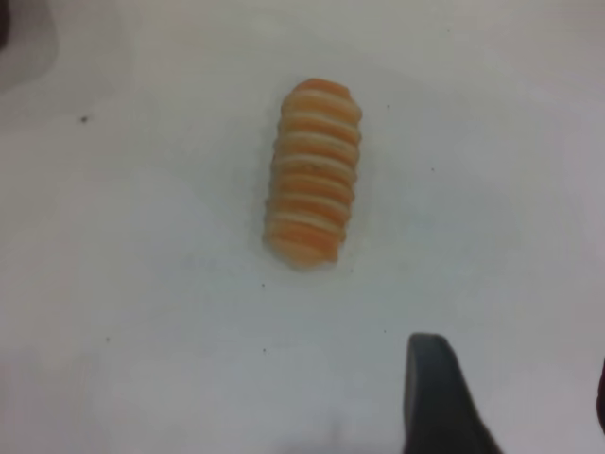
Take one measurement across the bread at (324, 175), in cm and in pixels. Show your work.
Real size ≈ 6.3 cm
Endpoints: (270, 169), (355, 179)
Size in the image = √((355 - 270)² + (179 - 169)²) = 86 px
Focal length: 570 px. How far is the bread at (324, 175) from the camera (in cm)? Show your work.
Depth = focal length × real size / size in the image = 570 × 6.3 / 86 = 41.8 cm
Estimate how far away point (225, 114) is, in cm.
45.8
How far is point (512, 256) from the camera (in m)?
0.44
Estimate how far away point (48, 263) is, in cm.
40.6
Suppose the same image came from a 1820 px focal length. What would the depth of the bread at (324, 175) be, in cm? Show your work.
Depth = focal length × real size / size in the image = 1820 × 6.3 / 86 = 133.3 cm
